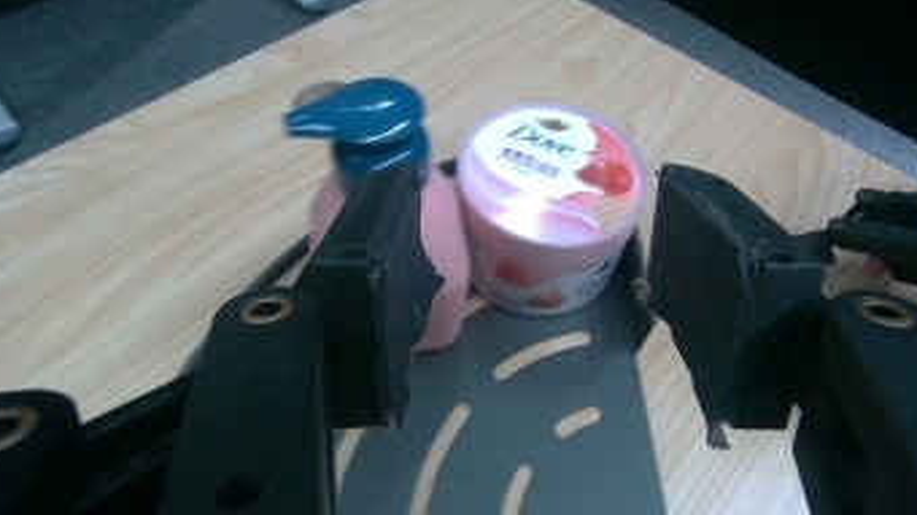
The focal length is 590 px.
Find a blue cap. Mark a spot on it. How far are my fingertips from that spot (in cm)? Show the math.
Where the fingertips would meet: pixel (535, 230), depth: about 11.4 cm
Blue cap: pixel (368, 117), depth: about 20.1 cm
Ahead = object depth - fingertip depth = 20.1 - 11.4 = 8.7 cm
Right of the fingertips: about -5.0 cm
Down from the fingertips: about -3.3 cm
Distance = sqrt(ahead^2 + right^2 + down^2) = sqrt(8.7^2 + (-5.0)^2 + (-3.3)^2) = 10.6 cm
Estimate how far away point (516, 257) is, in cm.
27.9
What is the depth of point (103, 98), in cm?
129.1
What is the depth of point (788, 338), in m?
0.076
